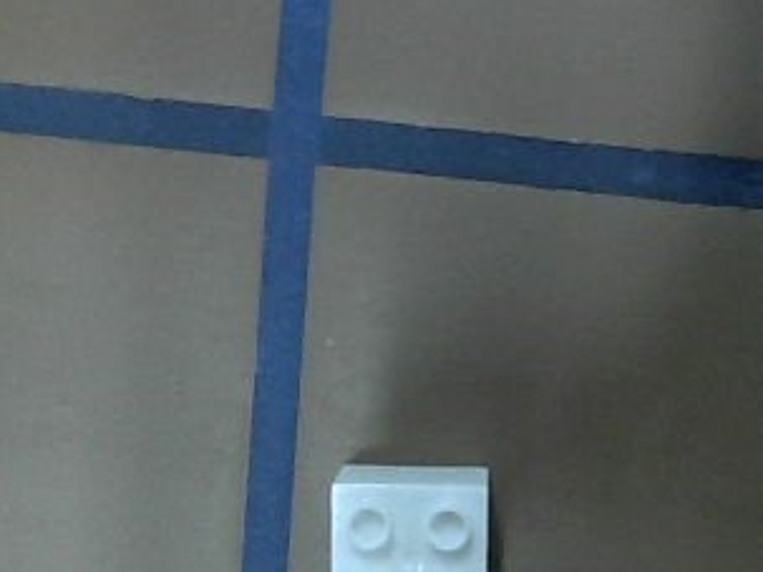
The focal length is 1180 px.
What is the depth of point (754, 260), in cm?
22.4
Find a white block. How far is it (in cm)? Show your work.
Location: (406, 522)
Edge pixels: (333, 551), (487, 551)
Size in the image = 487 − 333 = 154 px
Real size ≈ 2.9 cm
Distance = focal length × real size / size in the image = 1180 × 2.9 / 154 = 22.2 cm
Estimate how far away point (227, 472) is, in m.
0.231
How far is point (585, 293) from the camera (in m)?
0.224
